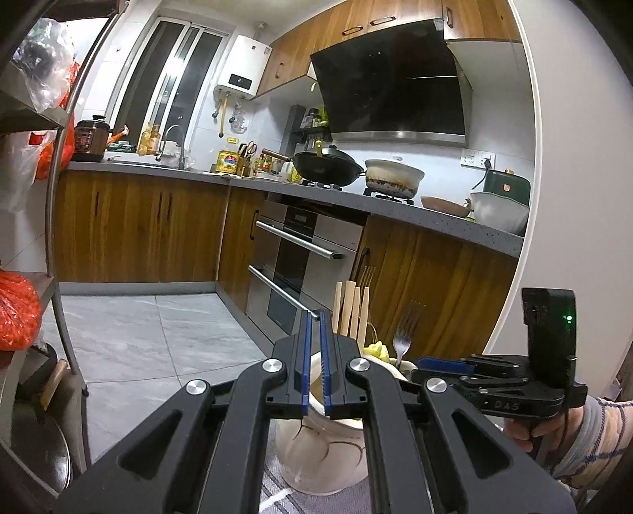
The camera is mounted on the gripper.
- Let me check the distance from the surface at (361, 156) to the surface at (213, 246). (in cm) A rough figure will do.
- 109 centimetres.
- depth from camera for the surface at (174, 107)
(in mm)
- 1490 millimetres.
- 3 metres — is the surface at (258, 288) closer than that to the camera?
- Yes.
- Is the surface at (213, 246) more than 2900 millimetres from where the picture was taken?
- No.
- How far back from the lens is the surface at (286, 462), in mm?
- 138 millimetres.
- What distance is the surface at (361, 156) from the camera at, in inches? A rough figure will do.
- 55 inches.
